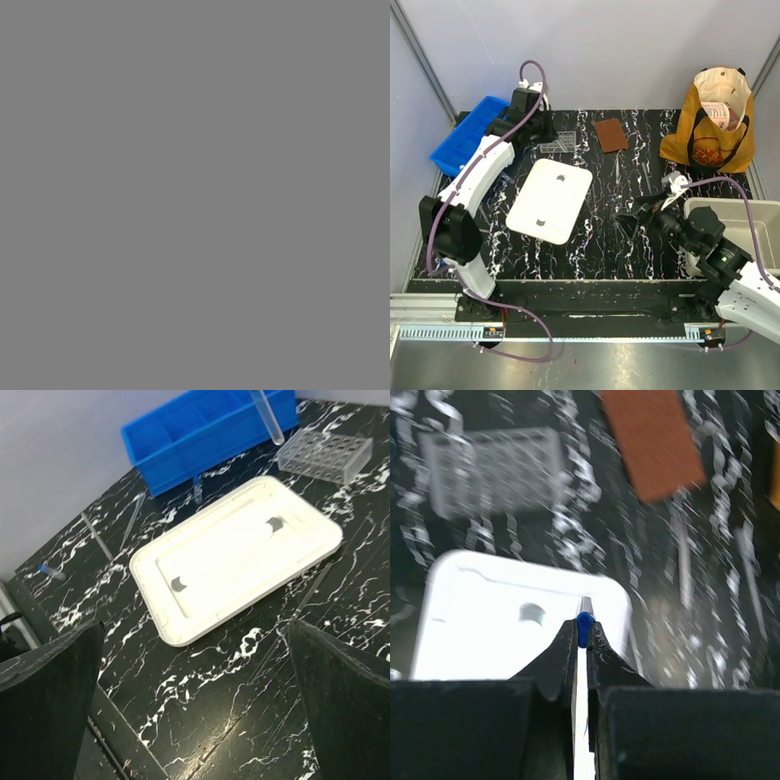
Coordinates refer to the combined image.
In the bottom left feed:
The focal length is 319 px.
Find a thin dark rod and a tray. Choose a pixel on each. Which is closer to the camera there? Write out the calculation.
Thin dark rod: pixel (295, 613), depth ≈ 41.0 cm
Tray: pixel (238, 552), depth ≈ 50.0 cm
Compare the depths: 41.0 < 50.0
Answer: thin dark rod
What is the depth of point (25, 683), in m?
0.08
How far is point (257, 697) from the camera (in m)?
0.37
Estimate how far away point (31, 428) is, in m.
0.64
